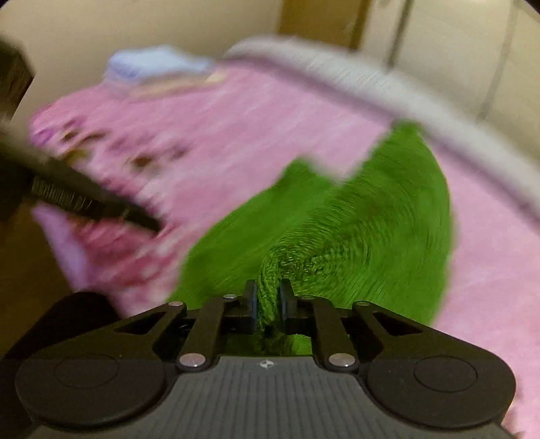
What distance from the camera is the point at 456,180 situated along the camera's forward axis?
0.620m

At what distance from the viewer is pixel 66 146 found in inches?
12.52

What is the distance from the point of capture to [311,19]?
1.696 meters

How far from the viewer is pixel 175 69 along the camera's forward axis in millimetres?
558

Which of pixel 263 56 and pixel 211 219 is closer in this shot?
pixel 211 219

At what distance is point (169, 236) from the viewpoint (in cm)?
25.0

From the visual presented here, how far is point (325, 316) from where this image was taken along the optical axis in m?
0.081

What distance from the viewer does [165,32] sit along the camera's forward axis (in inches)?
49.48

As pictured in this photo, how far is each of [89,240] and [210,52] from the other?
2127 mm

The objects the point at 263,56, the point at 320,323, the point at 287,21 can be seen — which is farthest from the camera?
the point at 287,21

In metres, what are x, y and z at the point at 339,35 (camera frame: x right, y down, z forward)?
(0.621, -1.697, 1.652)

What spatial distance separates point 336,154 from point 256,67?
2.497 feet

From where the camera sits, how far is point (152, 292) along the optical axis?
0.206 m

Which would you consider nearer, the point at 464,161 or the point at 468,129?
the point at 464,161

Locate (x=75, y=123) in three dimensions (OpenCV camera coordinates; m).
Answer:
(-0.403, -0.222, 0.375)

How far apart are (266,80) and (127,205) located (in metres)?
0.955

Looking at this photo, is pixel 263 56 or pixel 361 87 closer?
pixel 361 87

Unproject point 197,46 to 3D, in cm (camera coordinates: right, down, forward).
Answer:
(-57.0, -146.1, 156.2)

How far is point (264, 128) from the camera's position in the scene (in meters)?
0.532

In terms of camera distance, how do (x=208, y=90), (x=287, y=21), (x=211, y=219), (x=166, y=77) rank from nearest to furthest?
(x=211, y=219), (x=166, y=77), (x=208, y=90), (x=287, y=21)

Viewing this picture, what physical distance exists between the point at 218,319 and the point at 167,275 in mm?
163

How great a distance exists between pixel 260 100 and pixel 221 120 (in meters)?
0.234

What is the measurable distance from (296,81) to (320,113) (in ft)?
1.066
